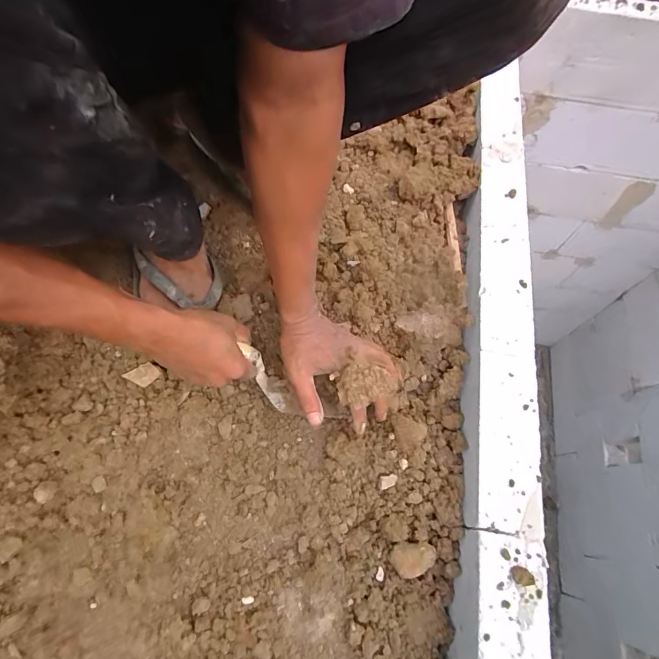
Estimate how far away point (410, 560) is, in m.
0.488
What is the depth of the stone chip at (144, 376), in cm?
52.1
